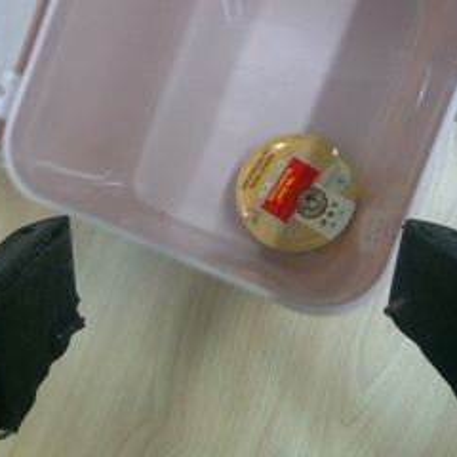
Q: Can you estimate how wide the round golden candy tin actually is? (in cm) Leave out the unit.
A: 7.0
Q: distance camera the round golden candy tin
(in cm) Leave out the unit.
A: 25.7
